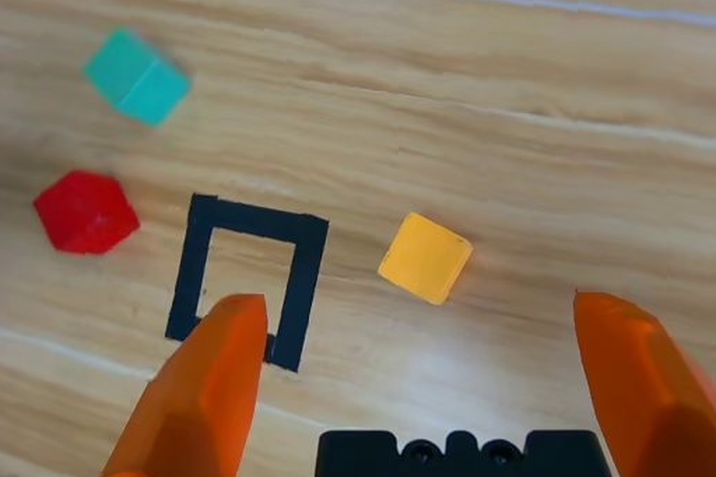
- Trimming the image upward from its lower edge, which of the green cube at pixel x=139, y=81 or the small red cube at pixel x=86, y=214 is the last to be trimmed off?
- The green cube.
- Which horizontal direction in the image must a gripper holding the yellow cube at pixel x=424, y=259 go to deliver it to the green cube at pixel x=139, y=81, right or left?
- Left.
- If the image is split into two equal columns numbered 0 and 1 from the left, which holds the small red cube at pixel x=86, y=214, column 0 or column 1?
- Column 0.
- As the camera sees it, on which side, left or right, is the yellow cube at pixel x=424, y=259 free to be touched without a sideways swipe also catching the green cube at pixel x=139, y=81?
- Right.
